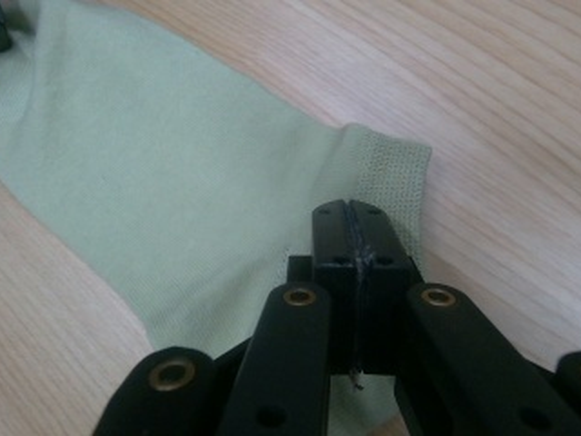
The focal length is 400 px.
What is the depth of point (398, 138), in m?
0.122
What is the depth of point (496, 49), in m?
0.128
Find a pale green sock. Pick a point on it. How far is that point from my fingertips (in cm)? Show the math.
Where the fingertips would meet: at (337, 240), depth ~ 11.2 cm
Pale green sock: at (171, 168), depth ~ 10.9 cm
Ahead = object depth - fingertip depth = 10.9 - 11.2 = -0.3 cm
Right of the fingertips ~ -4.6 cm
Down from the fingertips ~ -2.0 cm
Distance = sqrt(ahead**2 + right**2 + down**2) = sqrt((-0.3)**2 + (-4.6)**2 + (-2.0)**2) = 5.0 cm
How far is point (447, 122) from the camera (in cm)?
12.2
